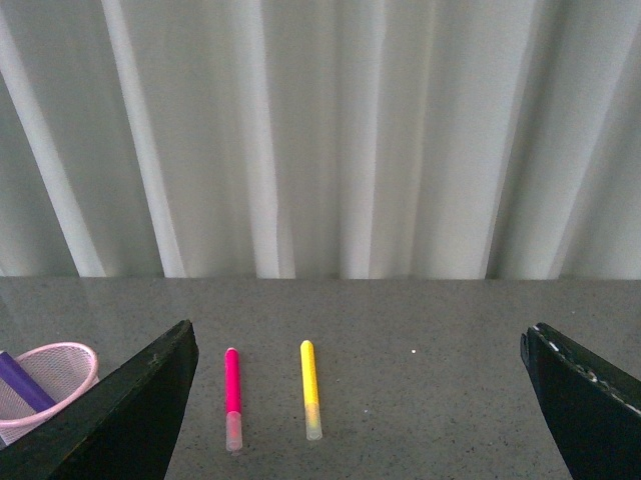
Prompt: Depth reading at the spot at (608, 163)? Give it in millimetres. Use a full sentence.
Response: Looking through the camera, the spot at (608, 163) is about 567 millimeters away.

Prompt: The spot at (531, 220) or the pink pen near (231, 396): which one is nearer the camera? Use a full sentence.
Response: Of the spot at (531, 220) and the pink pen near (231, 396), the one in front from the camera's view is the pink pen near (231, 396).

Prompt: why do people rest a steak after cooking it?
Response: so it keeps its juices

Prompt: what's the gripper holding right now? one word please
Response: nothing

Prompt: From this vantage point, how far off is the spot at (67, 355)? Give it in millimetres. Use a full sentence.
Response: The z-distance from the camera to the spot at (67, 355) is 390 millimeters.

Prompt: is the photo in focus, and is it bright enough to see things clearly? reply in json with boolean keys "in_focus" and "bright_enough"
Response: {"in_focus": true, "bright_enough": true}

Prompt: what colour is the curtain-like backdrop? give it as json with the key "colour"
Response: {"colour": "grey"}

